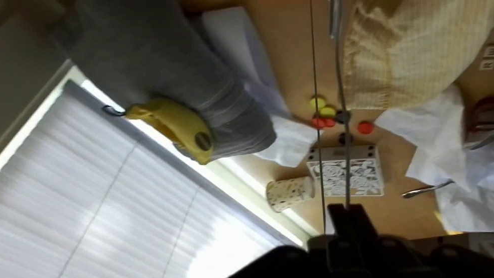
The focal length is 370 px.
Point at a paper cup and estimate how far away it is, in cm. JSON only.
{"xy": [290, 191], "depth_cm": 91.5}
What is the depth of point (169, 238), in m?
0.842
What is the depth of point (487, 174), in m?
0.747
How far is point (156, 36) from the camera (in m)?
0.581
